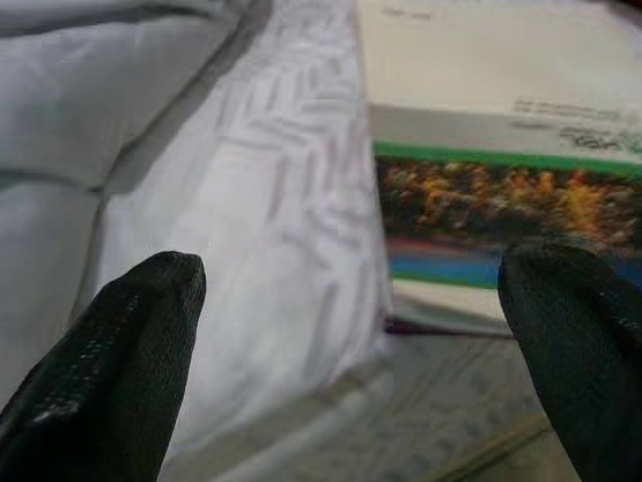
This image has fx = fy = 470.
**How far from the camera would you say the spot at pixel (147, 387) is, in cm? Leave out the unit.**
6.9

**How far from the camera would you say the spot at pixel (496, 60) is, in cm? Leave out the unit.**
31.9

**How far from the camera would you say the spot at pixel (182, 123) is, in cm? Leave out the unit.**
25.7

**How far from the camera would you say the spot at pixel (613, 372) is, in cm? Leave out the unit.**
6.4

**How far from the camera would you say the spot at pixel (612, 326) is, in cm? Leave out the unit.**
6.5

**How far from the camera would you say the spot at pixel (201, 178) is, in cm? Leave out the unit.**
23.2

